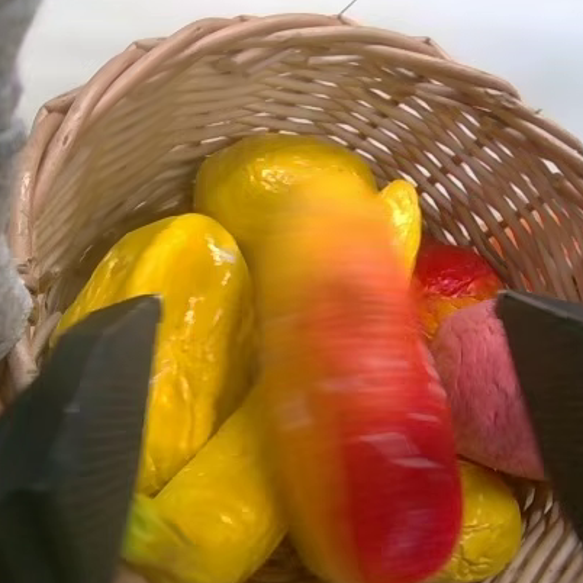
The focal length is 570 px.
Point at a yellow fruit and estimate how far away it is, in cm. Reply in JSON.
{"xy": [492, 522], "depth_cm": 16.6}
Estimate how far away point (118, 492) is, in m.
0.076
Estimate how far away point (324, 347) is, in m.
0.153
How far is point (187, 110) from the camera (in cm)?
21.2
